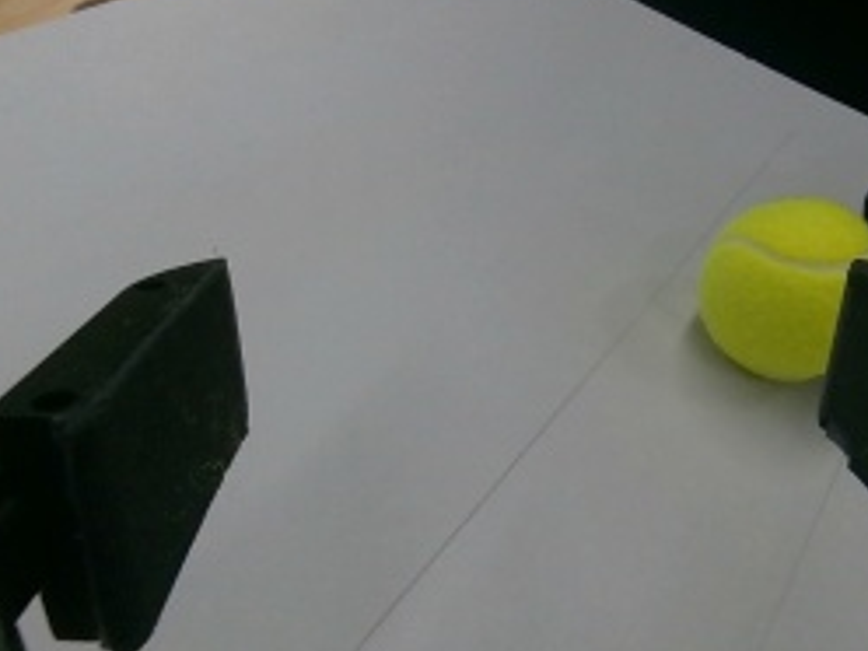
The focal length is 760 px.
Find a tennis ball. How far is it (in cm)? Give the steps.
Position in the image: (789, 246)
Edge pixels: (739, 360), (826, 201)
Span in pixels = √((826 − 739)² + (360 − 201)²) = 181 px
Actual span ≈ 6.2 cm
Distance from the camera = focal length × actual span ÷ span in pixels = 760 × 6.2 ÷ 181 = 26.0 cm
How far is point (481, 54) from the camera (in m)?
0.413
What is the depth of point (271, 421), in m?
0.238
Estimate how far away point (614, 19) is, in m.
0.478
